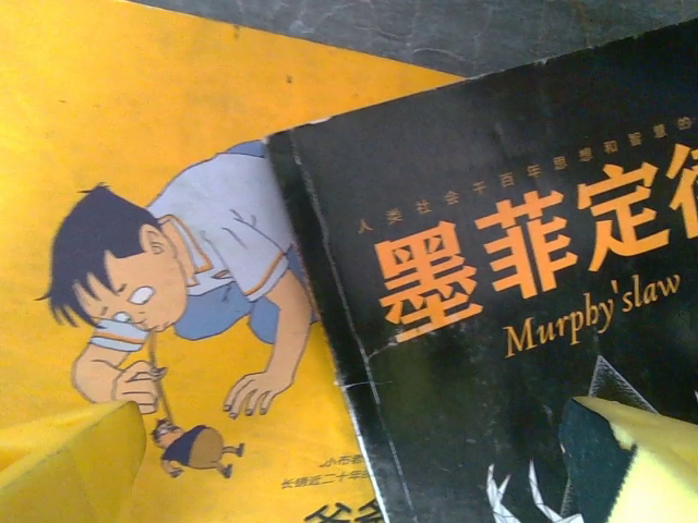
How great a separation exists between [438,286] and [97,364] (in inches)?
3.61

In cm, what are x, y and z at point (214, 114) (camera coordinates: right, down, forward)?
(-3.4, -3.9, 11.3)

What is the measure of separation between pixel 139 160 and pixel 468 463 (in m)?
0.120

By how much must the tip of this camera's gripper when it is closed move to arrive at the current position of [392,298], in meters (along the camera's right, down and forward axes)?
(0.011, -0.026, 0.016)

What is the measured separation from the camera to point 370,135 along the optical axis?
10.5 centimetres

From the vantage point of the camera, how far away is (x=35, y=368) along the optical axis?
109 mm

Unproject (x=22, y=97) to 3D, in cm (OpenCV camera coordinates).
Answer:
(-8.0, -4.1, 10.5)

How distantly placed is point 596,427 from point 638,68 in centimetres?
9.8

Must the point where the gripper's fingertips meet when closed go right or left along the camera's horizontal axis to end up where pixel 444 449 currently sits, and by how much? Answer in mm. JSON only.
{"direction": "right", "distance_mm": 26}

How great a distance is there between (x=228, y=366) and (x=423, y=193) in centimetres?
7.0

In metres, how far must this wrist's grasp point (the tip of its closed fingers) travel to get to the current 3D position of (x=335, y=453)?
0.037

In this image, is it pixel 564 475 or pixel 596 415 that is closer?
pixel 596 415

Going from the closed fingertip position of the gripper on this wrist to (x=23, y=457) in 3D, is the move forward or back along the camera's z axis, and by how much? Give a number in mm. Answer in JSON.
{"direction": "back", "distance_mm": 23}

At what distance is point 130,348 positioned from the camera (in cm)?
11.3

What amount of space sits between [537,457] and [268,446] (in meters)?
0.076

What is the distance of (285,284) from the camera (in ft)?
0.390

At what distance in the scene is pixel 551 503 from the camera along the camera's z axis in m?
0.123

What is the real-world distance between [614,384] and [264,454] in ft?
0.338

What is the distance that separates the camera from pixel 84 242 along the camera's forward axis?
109 millimetres

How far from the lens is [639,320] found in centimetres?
12.4

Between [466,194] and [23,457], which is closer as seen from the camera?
[23,457]

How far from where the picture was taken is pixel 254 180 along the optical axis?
116 millimetres

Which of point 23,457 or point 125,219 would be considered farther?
point 125,219

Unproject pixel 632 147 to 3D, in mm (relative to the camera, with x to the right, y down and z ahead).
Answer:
(80, -32, 118)

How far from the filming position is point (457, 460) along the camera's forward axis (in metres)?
0.116
